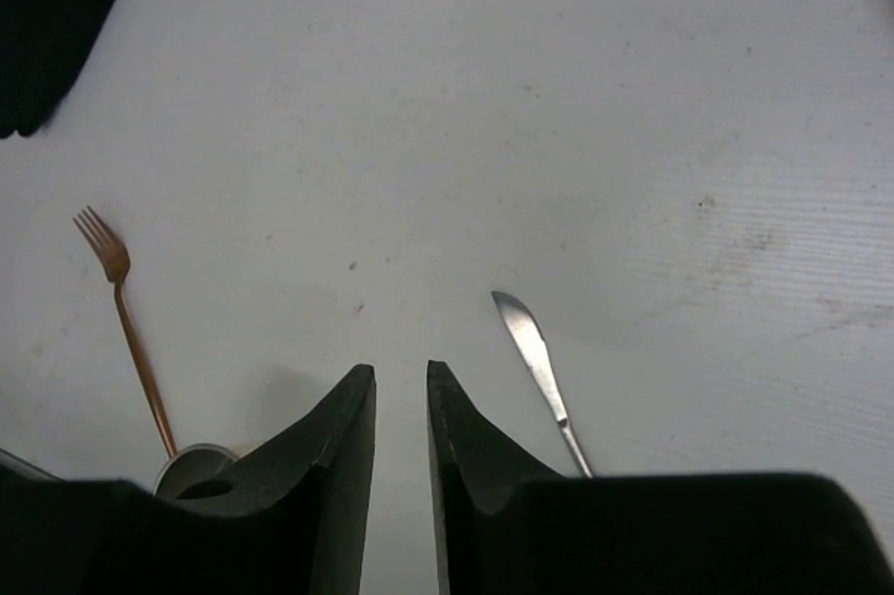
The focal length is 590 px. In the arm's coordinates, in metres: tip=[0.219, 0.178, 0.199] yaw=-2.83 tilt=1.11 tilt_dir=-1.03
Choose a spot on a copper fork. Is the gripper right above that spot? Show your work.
Copper fork: at (101, 238)
Spot straight below the gripper: (552, 390)
Gap right in the image ≈ -0.344 m
Gap up in the image ≈ 0.126 m
Image right, in the arm's axes = (cos(yaw), sin(yaw)) = (cos(-2.83), sin(-2.83)) = (-0.952, -0.307)
Image up, in the arm's axes = (-sin(yaw), cos(yaw)) = (0.307, -0.952)
Move = gap right · image right + gap up · image up = -0.344 · (-0.952, -0.307) + 0.126 · (0.307, -0.952) = (0.366, -0.014) m
Goal = tip + move = (0.219, 0.178) + (0.366, -0.014) = (0.585, 0.164) m
Distance to move = √(0.366² + (-0.014)²) = 0.366 m
Lined up (within 0.02 m)? 0.366 ≥ 0.02, so no
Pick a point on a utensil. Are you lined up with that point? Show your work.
Utensil: at (522, 325)
Spot straight below the gripper: (552, 390)
Gap right in the image ≈ -0.014 m
Gap up in the image ≈ 0.035 m
Image right, in the arm's axes = (cos(yaw), sin(yaw)) = (cos(-2.83), sin(-2.83)) = (-0.952, -0.307)
Image up, in the arm's axes = (-sin(yaw), cos(yaw)) = (0.307, -0.952)
Move = gap right · image right + gap up · image up = -0.014 · (-0.952, -0.307) + 0.035 · (0.307, -0.952) = (0.024, -0.029) m
Goal = tip + move = (0.219, 0.178) + (0.024, -0.029) = (0.243, 0.149) m
Distance to move = √(0.024² + (-0.029)²) = 0.038 m
Lined up (within 0.02 m)? 0.038 ≥ 0.02, so no
